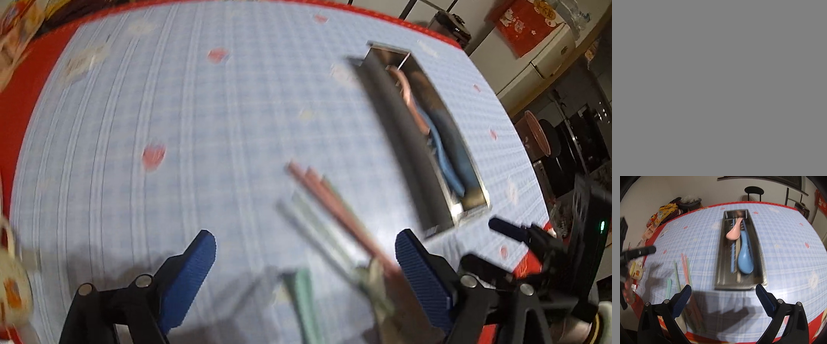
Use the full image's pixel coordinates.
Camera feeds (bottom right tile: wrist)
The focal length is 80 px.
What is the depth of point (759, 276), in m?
0.151
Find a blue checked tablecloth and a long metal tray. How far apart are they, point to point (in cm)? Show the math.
Blue checked tablecloth: at (788, 253), depth ≈ 17.6 cm
Long metal tray: at (757, 248), depth ≈ 17.1 cm
Gap across the image ≈ 11.5 cm
Depth gap = 17.6 − 17.1 = 0.5 cm
Straight-line distance = √(gap across the image² + depth gap²) = √(11.5² + 0.5²) = 11.5 cm
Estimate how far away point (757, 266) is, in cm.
17.7
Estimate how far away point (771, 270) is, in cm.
16.9
